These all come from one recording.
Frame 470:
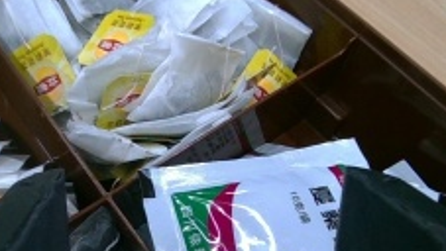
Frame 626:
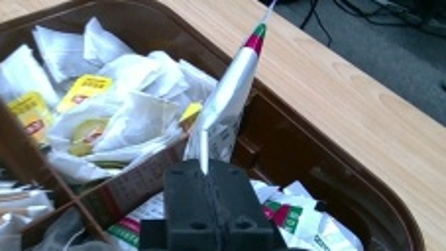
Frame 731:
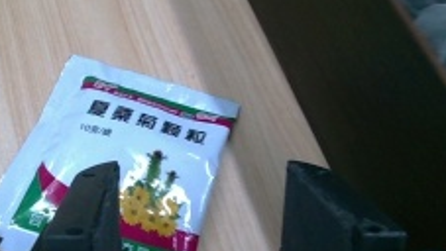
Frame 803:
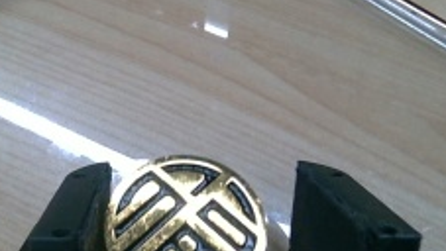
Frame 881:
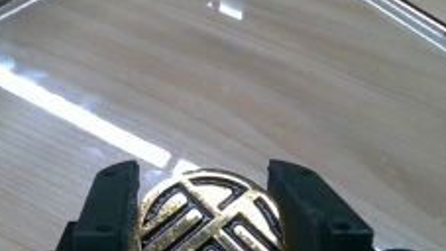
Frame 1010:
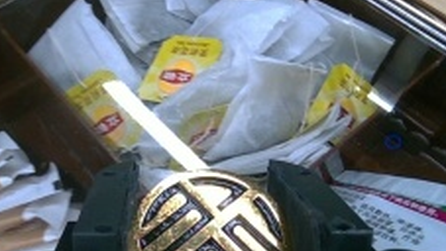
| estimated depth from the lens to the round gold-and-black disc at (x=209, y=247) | 0.075 m. |
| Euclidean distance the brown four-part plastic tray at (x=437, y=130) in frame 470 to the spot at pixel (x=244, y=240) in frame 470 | 0.100 m. |
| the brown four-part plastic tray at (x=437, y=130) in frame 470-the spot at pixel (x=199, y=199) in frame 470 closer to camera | The spot at pixel (x=199, y=199) in frame 470. |
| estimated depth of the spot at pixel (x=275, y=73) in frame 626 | 0.374 m. |
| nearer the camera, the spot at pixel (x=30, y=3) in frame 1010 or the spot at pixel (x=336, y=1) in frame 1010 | The spot at pixel (x=30, y=3) in frame 1010. |
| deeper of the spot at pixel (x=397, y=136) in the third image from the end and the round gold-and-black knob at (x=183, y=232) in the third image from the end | The spot at pixel (x=397, y=136) in the third image from the end. |
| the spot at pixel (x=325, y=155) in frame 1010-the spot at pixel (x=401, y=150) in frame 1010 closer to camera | The spot at pixel (x=325, y=155) in frame 1010. |
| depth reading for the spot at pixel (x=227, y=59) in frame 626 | 0.270 m. |
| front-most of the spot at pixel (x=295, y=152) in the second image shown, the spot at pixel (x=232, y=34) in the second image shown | The spot at pixel (x=295, y=152) in the second image shown. |
